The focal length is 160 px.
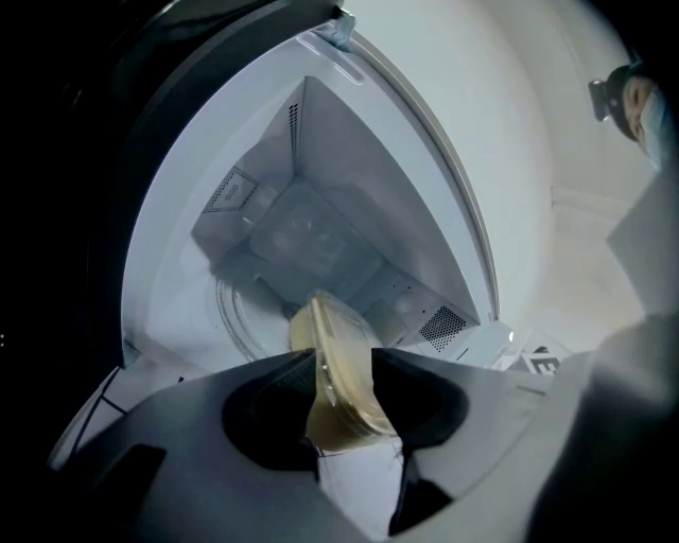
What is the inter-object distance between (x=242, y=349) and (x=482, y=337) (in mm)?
297

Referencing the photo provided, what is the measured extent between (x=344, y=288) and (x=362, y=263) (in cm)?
7.8

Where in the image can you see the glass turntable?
(243, 318)

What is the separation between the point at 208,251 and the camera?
15.0 centimetres

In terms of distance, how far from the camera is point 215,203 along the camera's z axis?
13.3 centimetres

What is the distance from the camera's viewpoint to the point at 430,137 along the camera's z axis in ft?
0.215

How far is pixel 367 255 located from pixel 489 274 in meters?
0.276

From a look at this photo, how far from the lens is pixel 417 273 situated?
255 mm

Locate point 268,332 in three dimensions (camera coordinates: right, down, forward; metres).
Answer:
(-0.079, 0.068, 0.161)

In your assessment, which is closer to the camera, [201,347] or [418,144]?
[418,144]

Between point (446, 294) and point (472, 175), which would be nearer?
point (446, 294)

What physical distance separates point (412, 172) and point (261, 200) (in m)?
0.260

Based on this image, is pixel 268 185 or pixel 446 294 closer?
pixel 446 294

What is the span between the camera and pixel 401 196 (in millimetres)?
95

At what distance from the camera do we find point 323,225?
33.4cm

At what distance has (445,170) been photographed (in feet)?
0.245

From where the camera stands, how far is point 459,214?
0.292 feet

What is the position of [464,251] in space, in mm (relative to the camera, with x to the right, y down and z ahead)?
(92, -14, 103)

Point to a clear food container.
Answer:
(337, 330)
